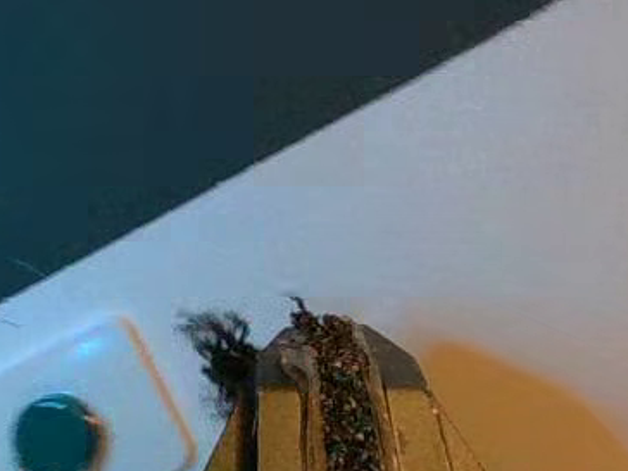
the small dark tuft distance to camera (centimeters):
15.2
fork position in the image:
Not in frame
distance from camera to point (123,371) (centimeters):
15.3
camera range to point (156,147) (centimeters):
16.0
